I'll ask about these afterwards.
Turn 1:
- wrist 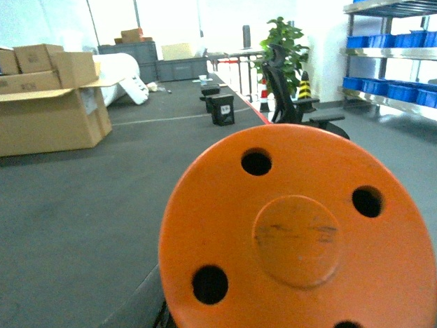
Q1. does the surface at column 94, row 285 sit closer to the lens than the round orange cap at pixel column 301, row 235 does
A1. no

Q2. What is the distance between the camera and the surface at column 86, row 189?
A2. Estimated at 846mm.

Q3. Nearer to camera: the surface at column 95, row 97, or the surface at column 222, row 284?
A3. It looks like the surface at column 222, row 284 is nearer.

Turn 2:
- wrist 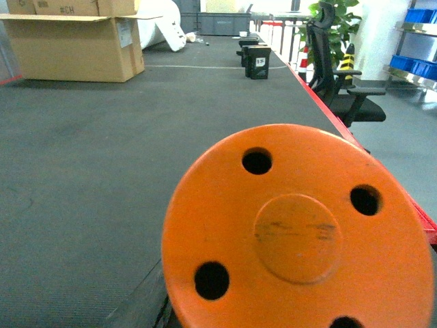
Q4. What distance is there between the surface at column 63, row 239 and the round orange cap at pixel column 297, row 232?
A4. Just about 425mm.

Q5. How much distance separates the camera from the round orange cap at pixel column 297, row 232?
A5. It's roughly 70mm from the lens.

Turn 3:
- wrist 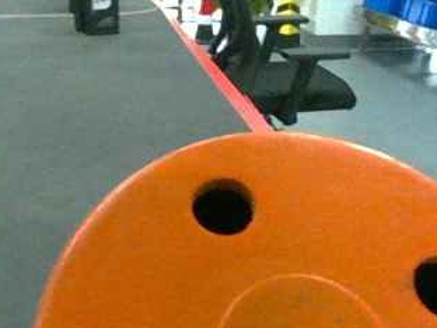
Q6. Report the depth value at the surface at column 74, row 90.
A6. That's 930mm.

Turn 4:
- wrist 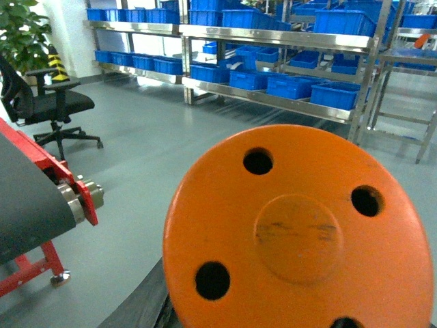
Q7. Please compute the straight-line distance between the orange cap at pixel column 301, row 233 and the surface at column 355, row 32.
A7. 2352mm or so.

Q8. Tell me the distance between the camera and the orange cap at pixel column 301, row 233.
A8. I'd say 75mm.

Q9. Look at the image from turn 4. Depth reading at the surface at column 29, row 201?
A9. That's 471mm.

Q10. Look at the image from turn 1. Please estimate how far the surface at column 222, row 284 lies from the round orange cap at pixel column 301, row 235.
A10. approx 24mm

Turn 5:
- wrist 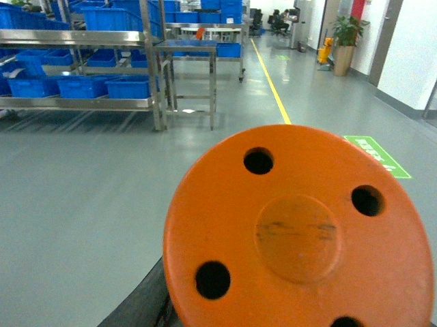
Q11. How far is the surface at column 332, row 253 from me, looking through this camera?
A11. Estimated at 72mm.

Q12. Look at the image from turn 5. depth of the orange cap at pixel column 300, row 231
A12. About 75mm from the camera.

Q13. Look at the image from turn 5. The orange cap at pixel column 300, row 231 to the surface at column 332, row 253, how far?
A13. 10mm

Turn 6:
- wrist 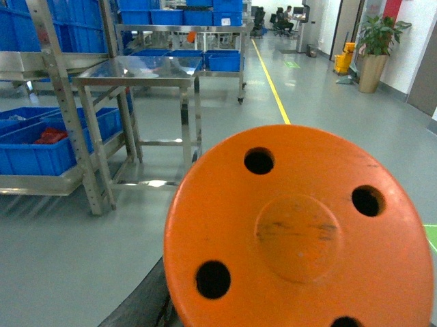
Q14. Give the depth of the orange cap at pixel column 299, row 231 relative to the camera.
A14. Somewhere near 74mm.

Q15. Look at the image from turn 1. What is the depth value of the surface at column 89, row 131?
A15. Somewhere near 1167mm.

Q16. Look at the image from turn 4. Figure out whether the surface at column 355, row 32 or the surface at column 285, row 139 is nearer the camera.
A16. It's the surface at column 285, row 139.

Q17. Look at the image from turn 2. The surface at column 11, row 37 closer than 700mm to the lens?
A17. no

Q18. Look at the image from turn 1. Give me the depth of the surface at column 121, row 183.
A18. It's 866mm away.

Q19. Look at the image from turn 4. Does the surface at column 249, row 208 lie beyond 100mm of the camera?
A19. no

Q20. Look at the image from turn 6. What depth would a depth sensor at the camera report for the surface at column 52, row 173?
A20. 1303mm, roughly.

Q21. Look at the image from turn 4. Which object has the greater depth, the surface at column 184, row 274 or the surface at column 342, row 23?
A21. The surface at column 342, row 23 is the farther one.

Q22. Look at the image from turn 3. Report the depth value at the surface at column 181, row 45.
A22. 1235mm or so.

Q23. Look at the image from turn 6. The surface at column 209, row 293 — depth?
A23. The depth is 73mm.

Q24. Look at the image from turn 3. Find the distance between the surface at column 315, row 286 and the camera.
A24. Approximately 77mm.

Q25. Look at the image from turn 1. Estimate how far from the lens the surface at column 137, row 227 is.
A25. Depth: 642mm.

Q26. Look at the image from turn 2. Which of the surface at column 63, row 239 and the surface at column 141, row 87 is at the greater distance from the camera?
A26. I think the surface at column 141, row 87.

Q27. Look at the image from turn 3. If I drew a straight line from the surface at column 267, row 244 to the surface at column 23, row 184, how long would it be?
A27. Just about 583mm.

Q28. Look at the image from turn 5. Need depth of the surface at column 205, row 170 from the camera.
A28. The depth is 82mm.

